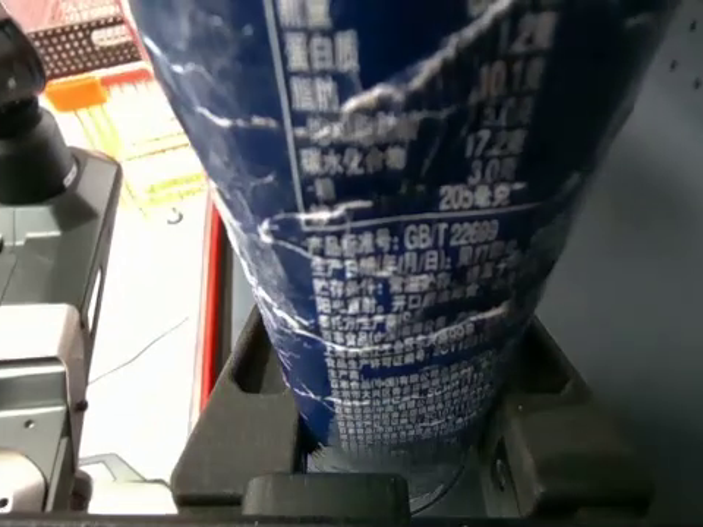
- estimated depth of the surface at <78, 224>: 46 centimeters
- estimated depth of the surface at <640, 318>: 22 centimeters
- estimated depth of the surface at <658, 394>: 19 centimeters
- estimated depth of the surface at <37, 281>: 42 centimeters
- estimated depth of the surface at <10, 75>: 37 centimeters
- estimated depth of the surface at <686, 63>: 29 centimeters
